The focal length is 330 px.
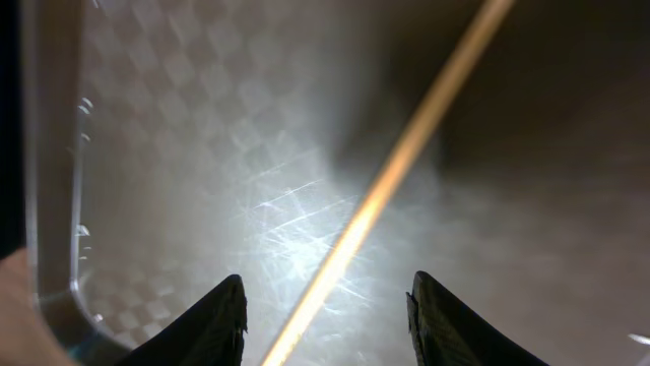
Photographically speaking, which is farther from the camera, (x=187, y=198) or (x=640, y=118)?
(x=187, y=198)

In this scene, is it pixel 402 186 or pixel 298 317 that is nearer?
pixel 402 186

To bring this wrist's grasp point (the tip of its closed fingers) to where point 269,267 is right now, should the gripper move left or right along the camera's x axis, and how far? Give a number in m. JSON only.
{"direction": "left", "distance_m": 0.025}

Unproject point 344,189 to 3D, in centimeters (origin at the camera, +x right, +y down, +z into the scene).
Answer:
(1.0, 0.3, 13.8)

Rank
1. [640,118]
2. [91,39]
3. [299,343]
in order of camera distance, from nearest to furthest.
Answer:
[640,118] < [91,39] < [299,343]

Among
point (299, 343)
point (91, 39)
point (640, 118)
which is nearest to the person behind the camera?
point (640, 118)

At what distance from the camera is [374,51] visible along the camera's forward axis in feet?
0.394

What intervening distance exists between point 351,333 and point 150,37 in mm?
161

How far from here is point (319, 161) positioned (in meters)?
0.137

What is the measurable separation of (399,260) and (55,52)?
0.179 m

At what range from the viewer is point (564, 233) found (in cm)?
12.5

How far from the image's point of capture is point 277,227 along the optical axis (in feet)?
0.494

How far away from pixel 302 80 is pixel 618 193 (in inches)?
4.79

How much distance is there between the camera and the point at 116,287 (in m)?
0.184

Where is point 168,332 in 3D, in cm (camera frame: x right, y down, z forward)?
(-3.0, 2.9, 6.3)

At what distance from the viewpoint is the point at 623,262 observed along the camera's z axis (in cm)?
12.3

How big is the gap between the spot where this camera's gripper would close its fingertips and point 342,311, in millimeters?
69

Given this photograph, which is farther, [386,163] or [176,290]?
[176,290]

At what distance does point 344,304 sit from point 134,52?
0.146 meters

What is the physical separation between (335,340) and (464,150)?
0.109 m

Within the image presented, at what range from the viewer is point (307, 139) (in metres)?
0.135

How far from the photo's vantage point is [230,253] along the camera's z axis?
0.527 ft

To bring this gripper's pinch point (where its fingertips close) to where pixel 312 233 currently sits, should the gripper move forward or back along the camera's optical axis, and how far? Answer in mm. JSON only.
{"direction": "forward", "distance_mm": 53}

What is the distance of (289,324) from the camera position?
166mm

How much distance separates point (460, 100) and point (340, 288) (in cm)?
9.5

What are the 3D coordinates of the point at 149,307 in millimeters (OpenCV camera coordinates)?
(-96, 71, 183)

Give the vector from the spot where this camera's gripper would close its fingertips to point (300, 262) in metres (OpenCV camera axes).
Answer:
(-0.010, 0.003, 0.059)
